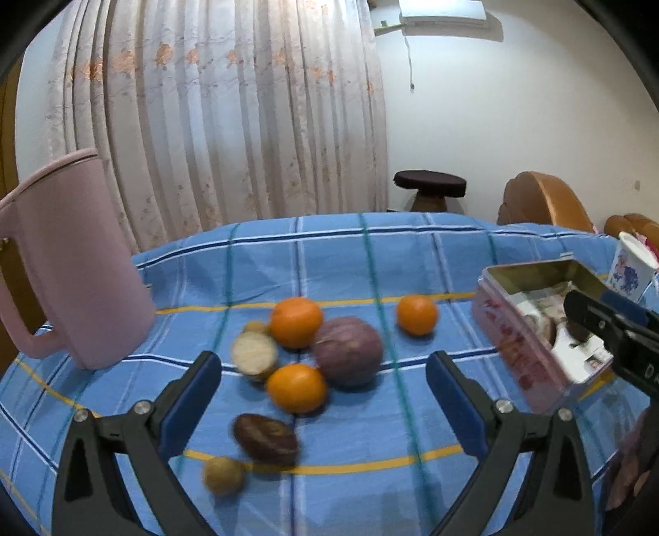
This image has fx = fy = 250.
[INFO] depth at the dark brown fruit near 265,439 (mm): 116
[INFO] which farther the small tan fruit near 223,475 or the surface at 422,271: surface at 422,271
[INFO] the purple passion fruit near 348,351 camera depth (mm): 151
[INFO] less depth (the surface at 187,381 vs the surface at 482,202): surface at 187,381
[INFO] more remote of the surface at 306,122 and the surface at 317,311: surface at 306,122
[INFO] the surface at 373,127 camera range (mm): 1914
